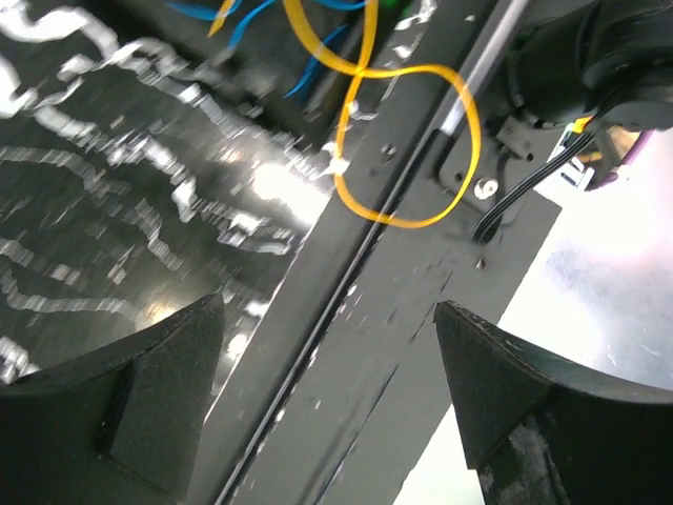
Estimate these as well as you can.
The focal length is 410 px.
Q1. How far is the spot at pixel (x=626, y=303) from me, looking through this camera? Use cm.
A1. roughly 34.4 cm

Q2. What distance is the spot at pixel (x=556, y=42) from the camera at? Use cm.
A2. roughly 23.3 cm

Q3. I want to know how far the spot at pixel (x=292, y=43) is from the camera. Use cm.
A3. roughly 24.3 cm

Q4. Compute the depth of the spot at pixel (x=501, y=92) in camera coordinates. Use cm.
A4. roughly 27.3 cm

